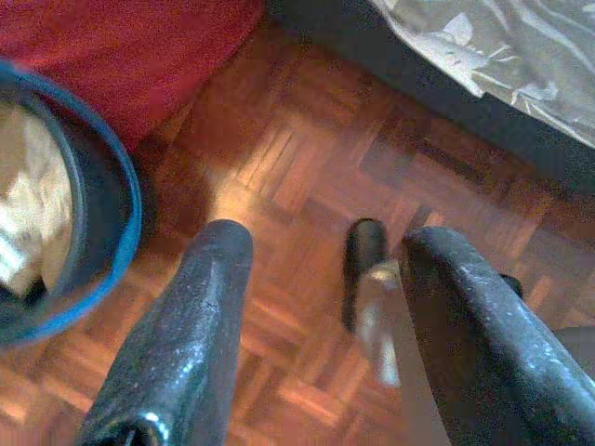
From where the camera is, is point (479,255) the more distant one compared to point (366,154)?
no

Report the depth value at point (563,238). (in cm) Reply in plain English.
The scene depth at point (563,238) is 64.9 centimetres.

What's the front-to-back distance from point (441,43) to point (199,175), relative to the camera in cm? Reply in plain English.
From the camera, point (199,175) is more distant than point (441,43) by 23.7 centimetres.

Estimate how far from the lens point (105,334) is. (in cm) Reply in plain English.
From where the picture was taken, point (105,334) is about 63.6 centimetres away.

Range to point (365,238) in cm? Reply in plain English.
In camera coordinates, point (365,238) has a depth of 61.4 centimetres.

